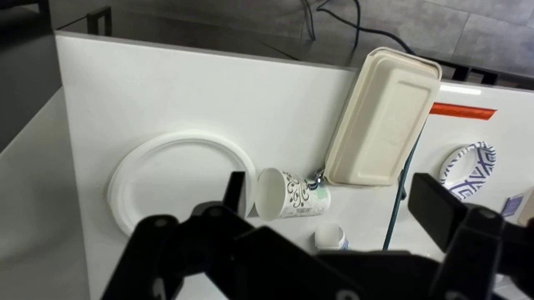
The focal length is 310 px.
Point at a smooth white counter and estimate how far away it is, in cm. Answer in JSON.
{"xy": [175, 98], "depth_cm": 42.2}
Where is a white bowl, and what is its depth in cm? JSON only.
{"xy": [473, 178], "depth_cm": 71.5}
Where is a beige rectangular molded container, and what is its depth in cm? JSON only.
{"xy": [384, 121], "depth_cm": 47.2}
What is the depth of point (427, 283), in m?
0.083
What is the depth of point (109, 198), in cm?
45.2
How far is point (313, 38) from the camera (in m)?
1.226
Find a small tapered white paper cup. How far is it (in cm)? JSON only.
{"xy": [294, 195], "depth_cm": 48.2}
